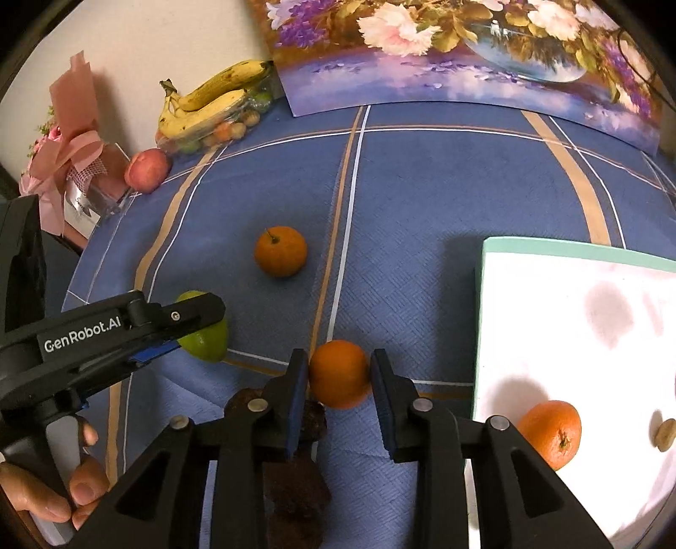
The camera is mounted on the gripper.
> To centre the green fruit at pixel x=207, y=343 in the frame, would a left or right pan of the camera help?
Left
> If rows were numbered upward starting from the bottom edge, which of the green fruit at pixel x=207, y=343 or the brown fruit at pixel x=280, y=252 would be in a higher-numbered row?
The brown fruit
